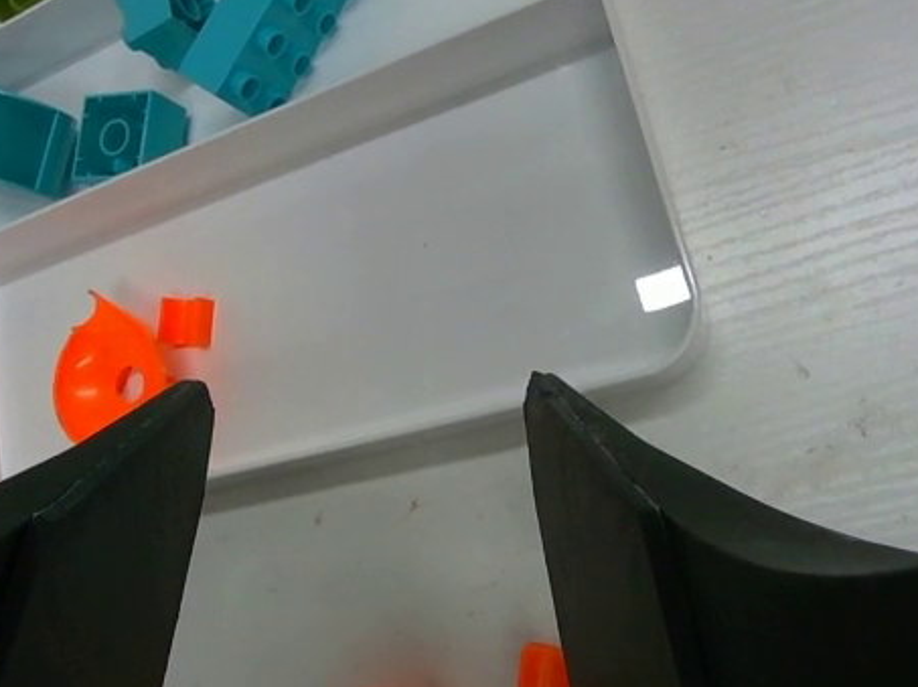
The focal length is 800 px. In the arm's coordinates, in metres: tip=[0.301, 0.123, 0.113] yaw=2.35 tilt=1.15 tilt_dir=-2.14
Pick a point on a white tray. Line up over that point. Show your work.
White tray: pixel (442, 225)
Where the gripper would land: (519, 421)
Offset right in the image: about -0.019 m
Offset up in the image: about 0.060 m
Image right, in the arm's axes = (cos(yaw), sin(yaw)) = (cos(2.35), sin(2.35)) = (-0.703, 0.711)
Image up, in the arm's axes = (-sin(yaw), cos(yaw)) = (-0.711, -0.703)
Move = offset right * image right + offset up * image up = -0.019 * (-0.703, 0.711) + 0.060 * (-0.711, -0.703) = (-0.029, -0.056) m
Goal = tip + move = (0.301, 0.123) + (-0.029, -0.056) = (0.272, 0.067) m
Distance to move = sqrt((-0.029)^2 + (-0.056)^2) = 0.063 m
Already lined up (within 0.02 m)? 0.063 >= 0.02, so no
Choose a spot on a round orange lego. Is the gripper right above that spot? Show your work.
Round orange lego: pixel (110, 371)
Where the gripper would land: (519, 421)
Offset right in the image: about -0.134 m
Offset up in the image: about 0.020 m
Image right, in the arm's axes = (cos(yaw), sin(yaw)) = (cos(2.35), sin(2.35)) = (-0.703, 0.711)
Image up, in the arm's axes = (-sin(yaw), cos(yaw)) = (-0.711, -0.703)
Move = offset right * image right + offset up * image up = -0.134 * (-0.703, 0.711) + 0.020 * (-0.711, -0.703) = (0.080, -0.109) m
Goal = tip + move = (0.301, 0.123) + (0.080, -0.109) = (0.381, 0.014) m
Distance to move = sqrt(0.080^2 + (-0.109)^2) = 0.135 m
Lined up (within 0.02 m)? 0.135 >= 0.02, so no
